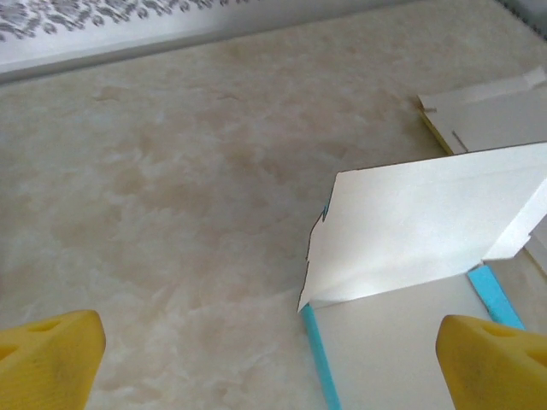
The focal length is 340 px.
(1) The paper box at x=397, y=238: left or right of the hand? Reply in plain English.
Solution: In the photo, the paper box at x=397, y=238 is found to the right of the gripper.
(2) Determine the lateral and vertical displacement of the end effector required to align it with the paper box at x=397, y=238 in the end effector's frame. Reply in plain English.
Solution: To center the paper box at x=397, y=238 on the tool axis, the gripper moves 10.5 cm to the right and 7.2 cm down.
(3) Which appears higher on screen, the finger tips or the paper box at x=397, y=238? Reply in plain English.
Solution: The paper box at x=397, y=238 is higher in the camera image.
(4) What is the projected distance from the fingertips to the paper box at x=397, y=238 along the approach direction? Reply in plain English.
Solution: Depth-wise, along the approach, the paper box at x=397, y=238 lies in front of the fingers by 16.8 cm.
